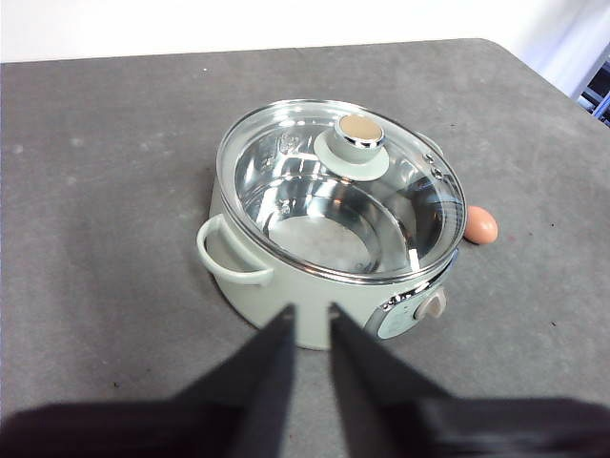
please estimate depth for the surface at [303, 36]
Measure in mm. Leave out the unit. 846
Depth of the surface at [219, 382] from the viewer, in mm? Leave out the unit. 84
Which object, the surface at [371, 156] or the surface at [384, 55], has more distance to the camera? surface at [384, 55]
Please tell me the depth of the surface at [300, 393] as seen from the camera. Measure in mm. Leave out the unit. 409
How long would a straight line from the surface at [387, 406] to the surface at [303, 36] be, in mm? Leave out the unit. 875
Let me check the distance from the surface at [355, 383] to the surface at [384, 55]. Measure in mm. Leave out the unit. 926
